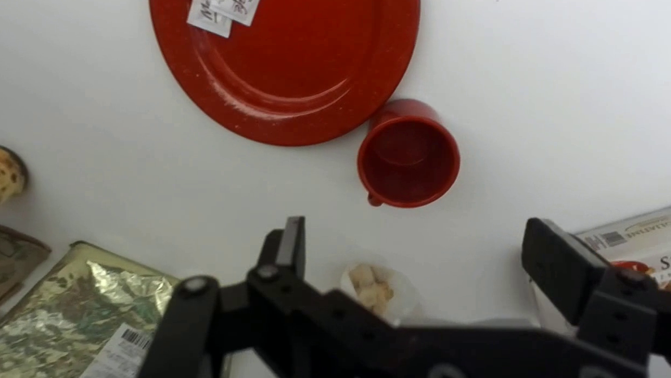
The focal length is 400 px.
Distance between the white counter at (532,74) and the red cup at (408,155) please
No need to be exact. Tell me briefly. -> They're about 15 centimeters apart.
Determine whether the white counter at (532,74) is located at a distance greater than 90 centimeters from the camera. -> no
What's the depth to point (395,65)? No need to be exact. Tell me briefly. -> About 39 centimeters from the camera.
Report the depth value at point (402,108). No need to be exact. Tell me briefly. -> Looks like 39 centimeters.
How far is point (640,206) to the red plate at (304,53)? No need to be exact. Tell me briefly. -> The distance is about 40 centimeters.
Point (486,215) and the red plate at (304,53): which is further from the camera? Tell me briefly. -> It would be point (486,215).
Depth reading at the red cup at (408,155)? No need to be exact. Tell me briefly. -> The red cup at (408,155) sits about 44 centimeters away.
